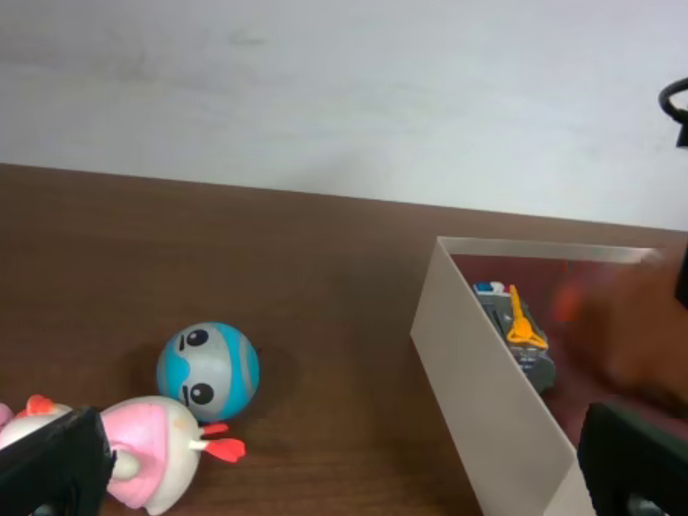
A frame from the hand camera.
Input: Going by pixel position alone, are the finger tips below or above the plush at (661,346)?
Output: below
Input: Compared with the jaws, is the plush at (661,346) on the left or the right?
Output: right
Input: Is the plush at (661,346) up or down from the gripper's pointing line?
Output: down
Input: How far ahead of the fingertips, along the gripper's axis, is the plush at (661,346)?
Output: 0.182 m
